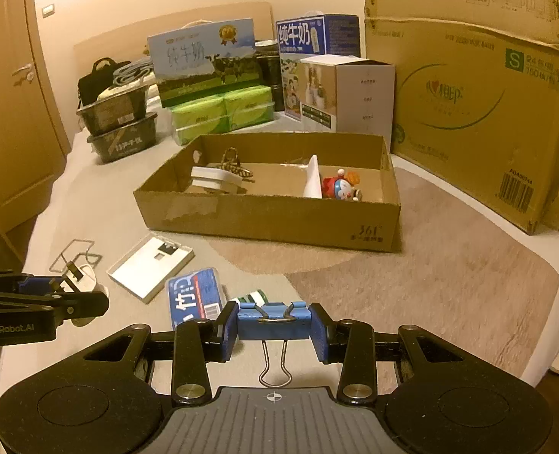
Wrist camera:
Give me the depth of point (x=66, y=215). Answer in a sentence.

I'd estimate 18.0in.

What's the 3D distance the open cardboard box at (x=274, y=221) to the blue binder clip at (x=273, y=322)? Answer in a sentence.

I'd say 8.2in.

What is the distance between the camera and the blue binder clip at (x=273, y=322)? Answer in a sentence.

The depth is 4.6in.

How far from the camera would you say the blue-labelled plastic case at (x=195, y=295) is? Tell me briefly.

Estimated at 9.7in.

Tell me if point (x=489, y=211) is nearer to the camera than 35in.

yes

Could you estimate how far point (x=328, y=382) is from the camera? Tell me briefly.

8.0in from the camera.

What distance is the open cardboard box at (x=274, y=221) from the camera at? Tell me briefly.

About 12.6in.

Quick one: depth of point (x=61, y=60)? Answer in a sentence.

It's 43.6in away.

